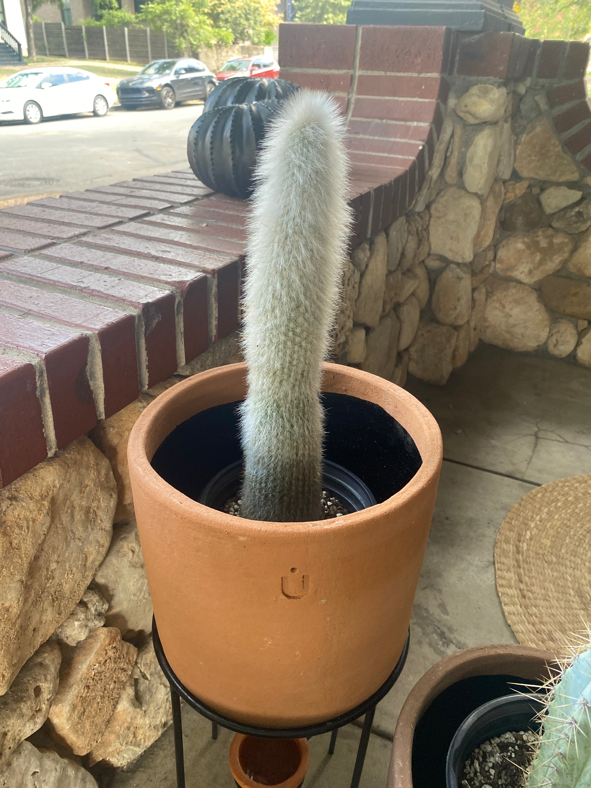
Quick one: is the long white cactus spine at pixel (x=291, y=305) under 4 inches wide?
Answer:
Yes.
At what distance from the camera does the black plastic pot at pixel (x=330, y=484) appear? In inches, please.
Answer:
It's about 32.2 inches away.
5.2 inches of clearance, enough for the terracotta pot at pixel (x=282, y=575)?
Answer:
No.
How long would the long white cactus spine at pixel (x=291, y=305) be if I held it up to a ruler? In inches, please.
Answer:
That's around 14.9 inches.
